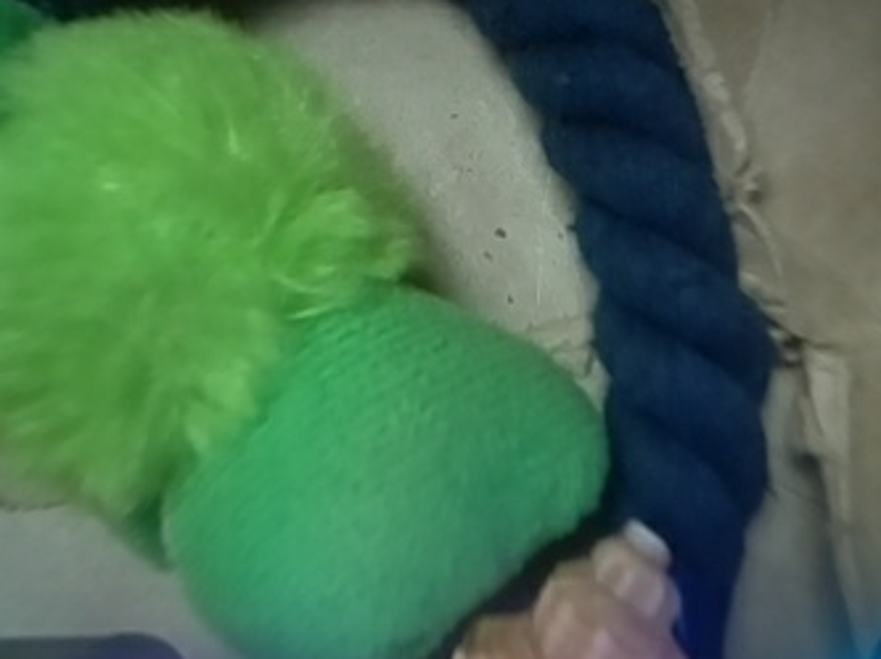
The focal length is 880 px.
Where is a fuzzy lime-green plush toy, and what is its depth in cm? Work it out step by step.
Position in the image: (154, 242)
Edges: (0, 469), (375, 154)
Span in pixels = √((375 − 0)² + (469 − 154)²) = 490 px
True span ≈ 4.0 cm
Depth = focal length × true span / span in pixels = 880 × 4.0 / 490 = 7.2 cm
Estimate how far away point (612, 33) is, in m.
0.089
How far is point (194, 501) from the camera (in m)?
0.069
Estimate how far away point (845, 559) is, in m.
0.091
